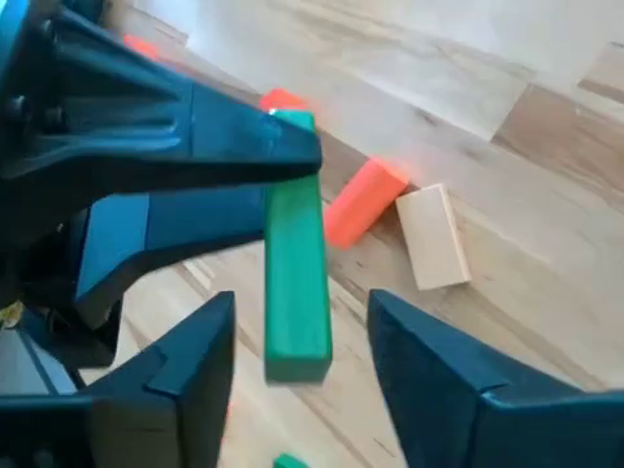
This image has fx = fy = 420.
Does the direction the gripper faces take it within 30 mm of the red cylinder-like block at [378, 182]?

No.

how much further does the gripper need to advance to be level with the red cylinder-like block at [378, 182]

173 mm.

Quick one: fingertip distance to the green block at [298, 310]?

14 mm.

